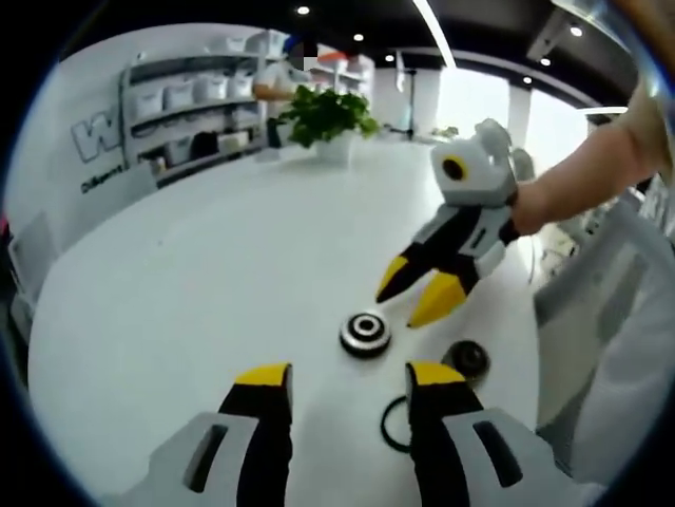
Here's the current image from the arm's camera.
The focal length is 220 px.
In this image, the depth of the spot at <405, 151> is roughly 43.2 in.
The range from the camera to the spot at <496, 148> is 5.6 in.
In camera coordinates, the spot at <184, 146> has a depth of 59.4 in.
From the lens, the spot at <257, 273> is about 10.4 in away.
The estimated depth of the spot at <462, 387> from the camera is 2.9 in.
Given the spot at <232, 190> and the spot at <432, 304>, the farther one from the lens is the spot at <232, 190>.
